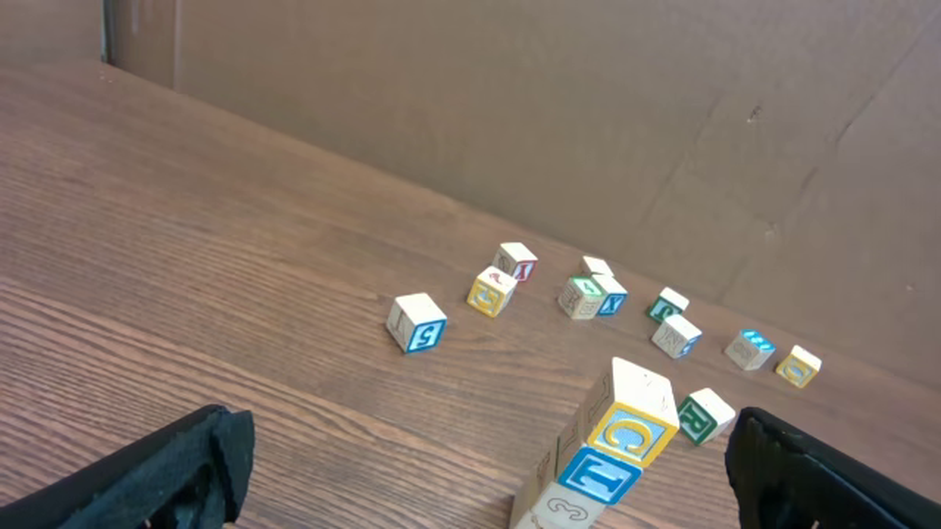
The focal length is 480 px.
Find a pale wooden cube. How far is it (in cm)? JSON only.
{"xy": [678, 335], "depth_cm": 47.2}
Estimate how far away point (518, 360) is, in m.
0.39
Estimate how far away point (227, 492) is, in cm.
8.4
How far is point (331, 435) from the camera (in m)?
0.27
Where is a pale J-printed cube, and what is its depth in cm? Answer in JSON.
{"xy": [416, 322], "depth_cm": 33.8}
